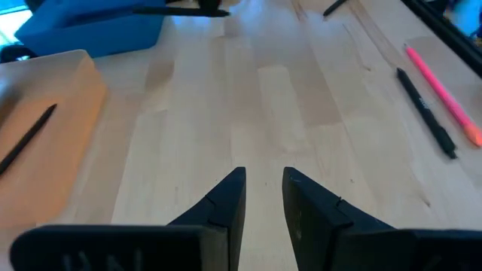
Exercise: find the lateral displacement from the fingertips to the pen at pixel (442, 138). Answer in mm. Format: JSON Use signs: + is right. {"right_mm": 207}
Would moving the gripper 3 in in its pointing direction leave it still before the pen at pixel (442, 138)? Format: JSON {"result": true}
